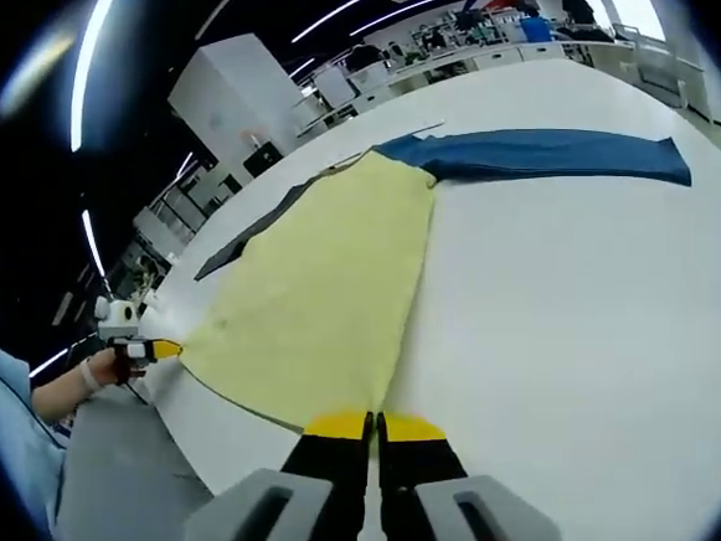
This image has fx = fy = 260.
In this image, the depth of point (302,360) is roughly 18.9 cm.
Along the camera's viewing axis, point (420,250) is 20.4 cm out.
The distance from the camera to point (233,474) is 15.0 cm.
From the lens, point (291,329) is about 22.0 cm away.
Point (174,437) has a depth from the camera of 23.0 cm.
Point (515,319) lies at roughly 12.3 cm from the camera.
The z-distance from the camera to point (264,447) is 15.5 cm.
